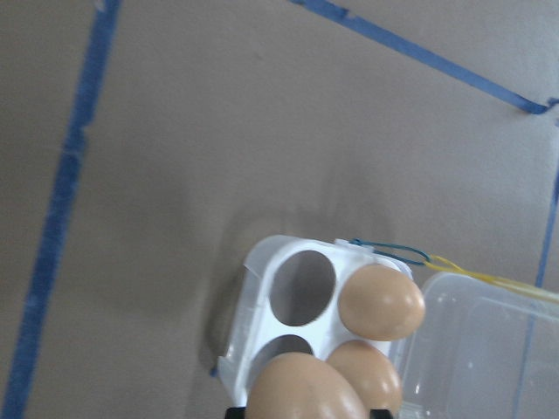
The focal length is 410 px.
The range from the camera to pixel [223, 333] is 9.3 inches.
From the viewpoint of this photo, pixel [445, 250] is 12.6 inches away.
Pixel [218, 175] lies at roughly 9.0 inches from the camera.
The z-distance from the camera to pixel [515, 267] is 14.4 inches.
Pixel [455, 93] lies at roughly 12.2 inches from the camera.
Relative to the camera, pixel [244, 240] sits at a depth of 9.4 inches.
A string stretched from pixel [202, 149] to pixel [515, 267] would measure 12.0 inches.
From the viewpoint of this photo, pixel [202, 149] is 8.8 inches away.
